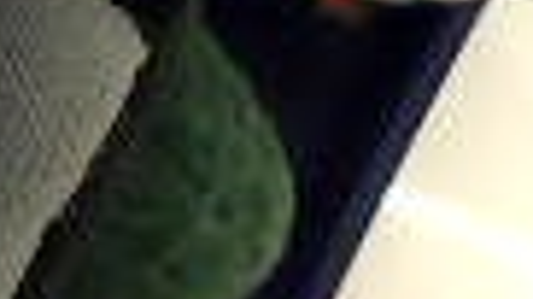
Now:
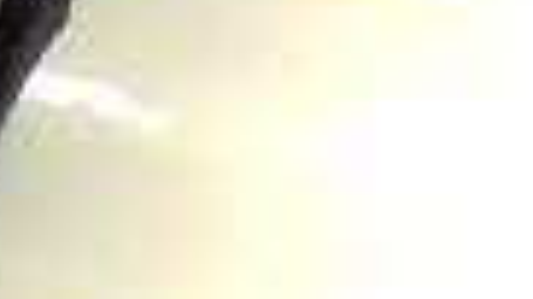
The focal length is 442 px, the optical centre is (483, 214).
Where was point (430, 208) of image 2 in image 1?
out of view
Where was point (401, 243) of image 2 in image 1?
out of view
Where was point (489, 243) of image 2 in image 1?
out of view
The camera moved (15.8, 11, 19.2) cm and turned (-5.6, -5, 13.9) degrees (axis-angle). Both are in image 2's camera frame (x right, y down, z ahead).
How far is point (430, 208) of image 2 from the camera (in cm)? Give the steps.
Match in image 1: out of view, so can't triangulate
Estimated depth ≈ 19.8 cm
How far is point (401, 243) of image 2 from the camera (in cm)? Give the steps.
Match in image 1: out of view, so can't triangulate
Estimated depth ≈ 19.6 cm
